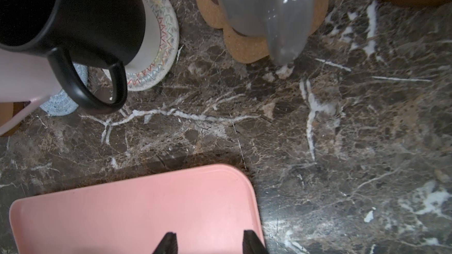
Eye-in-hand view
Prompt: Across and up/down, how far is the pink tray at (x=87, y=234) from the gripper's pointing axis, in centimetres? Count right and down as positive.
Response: [-17.3, 13.4]

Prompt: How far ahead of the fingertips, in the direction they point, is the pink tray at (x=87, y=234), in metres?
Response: 0.106

